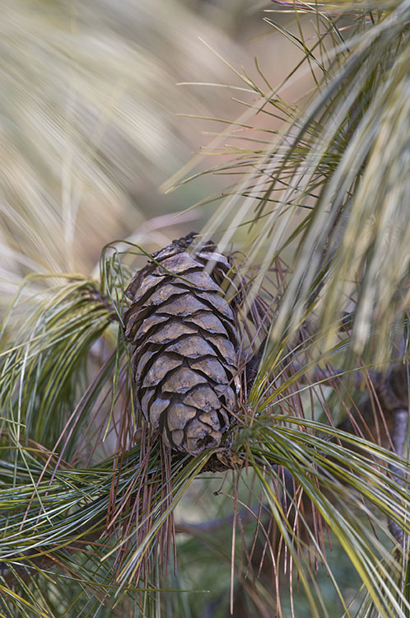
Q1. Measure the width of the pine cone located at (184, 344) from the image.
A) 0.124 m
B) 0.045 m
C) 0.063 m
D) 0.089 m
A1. C) 0.063 m

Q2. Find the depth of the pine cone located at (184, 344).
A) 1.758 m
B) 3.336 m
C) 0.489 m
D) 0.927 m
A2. C) 0.489 m

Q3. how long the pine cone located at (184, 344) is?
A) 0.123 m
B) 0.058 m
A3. A) 0.123 m

